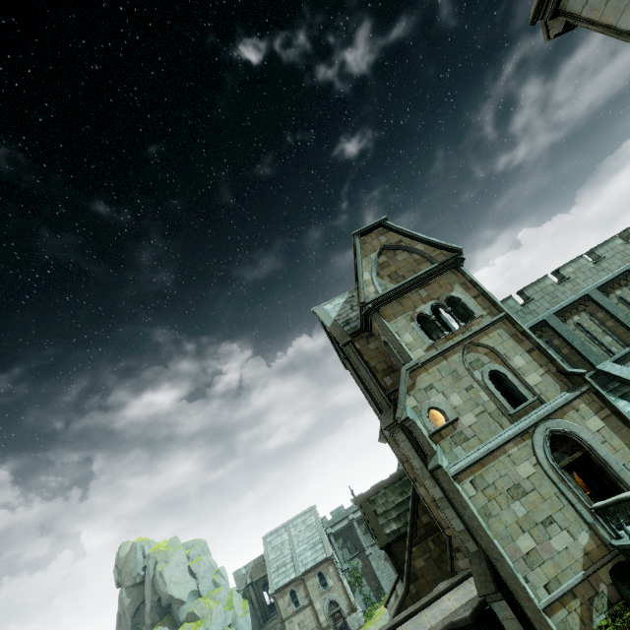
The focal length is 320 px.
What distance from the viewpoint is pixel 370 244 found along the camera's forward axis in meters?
19.2

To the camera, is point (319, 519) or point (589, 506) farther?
point (319, 519)

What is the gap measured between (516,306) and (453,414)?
8.87 metres

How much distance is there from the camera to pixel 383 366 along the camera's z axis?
18.2m

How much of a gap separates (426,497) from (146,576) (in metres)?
47.7

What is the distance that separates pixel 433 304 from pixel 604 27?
38.0 feet

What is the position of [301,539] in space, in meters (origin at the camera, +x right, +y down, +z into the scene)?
(-1.82, 30.79, 43.12)

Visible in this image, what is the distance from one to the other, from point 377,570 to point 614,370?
41.2 metres

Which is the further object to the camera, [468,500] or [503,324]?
[503,324]

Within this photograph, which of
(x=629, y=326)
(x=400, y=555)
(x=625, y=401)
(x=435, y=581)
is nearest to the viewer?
(x=625, y=401)

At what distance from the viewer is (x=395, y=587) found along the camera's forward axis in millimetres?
22250

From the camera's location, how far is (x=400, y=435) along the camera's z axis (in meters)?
16.0

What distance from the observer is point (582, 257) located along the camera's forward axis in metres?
19.7

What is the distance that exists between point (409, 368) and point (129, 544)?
70282 mm

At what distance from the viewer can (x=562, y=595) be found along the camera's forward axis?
35.1ft

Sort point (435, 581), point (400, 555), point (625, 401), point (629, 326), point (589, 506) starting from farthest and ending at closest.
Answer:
point (400, 555), point (435, 581), point (629, 326), point (625, 401), point (589, 506)

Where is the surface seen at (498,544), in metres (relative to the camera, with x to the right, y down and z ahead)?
(6.78, 8.48, 11.62)

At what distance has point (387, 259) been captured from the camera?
18.9m

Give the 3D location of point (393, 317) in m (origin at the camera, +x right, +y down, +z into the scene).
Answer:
(4.22, 0.13, 17.00)

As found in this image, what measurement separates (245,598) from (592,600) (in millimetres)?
47239

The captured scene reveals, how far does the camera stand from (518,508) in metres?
12.1

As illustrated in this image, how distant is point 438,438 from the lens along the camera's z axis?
1385 cm

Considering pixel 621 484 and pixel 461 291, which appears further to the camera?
pixel 461 291
